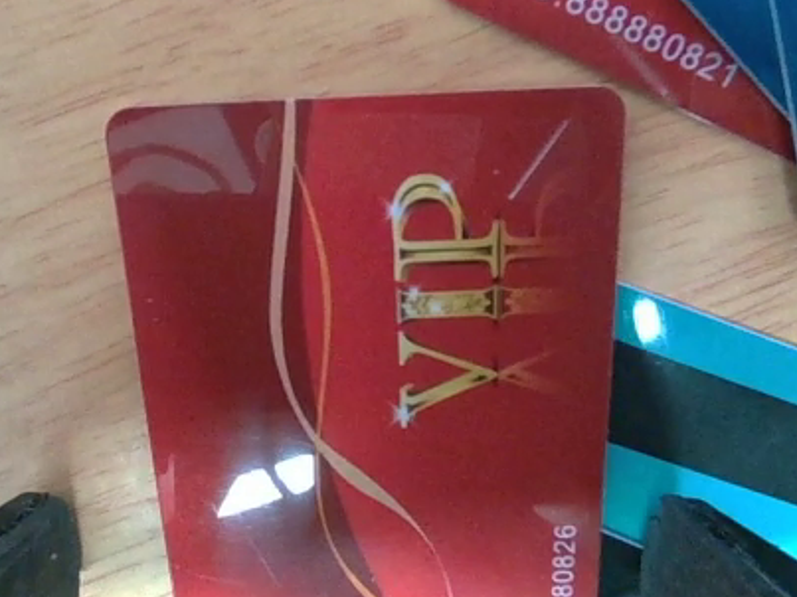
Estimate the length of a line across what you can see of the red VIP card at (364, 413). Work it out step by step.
True size ≈ 5.4 cm
Endpoints: (149, 420), (606, 406)
Apparent size = √((606 - 149)² + (420 - 406)²) = 457 px
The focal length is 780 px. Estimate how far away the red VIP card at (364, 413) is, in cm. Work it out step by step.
Distance = focal length × true size / apparent size = 780 × 5.4 / 457 = 9.2 cm
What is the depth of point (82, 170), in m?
0.082
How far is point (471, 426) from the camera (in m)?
0.091
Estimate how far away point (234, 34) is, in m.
0.078
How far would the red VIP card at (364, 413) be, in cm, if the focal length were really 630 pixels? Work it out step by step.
Distance = focal length × true size / apparent size = 630 × 5.4 / 457 = 7.4 cm
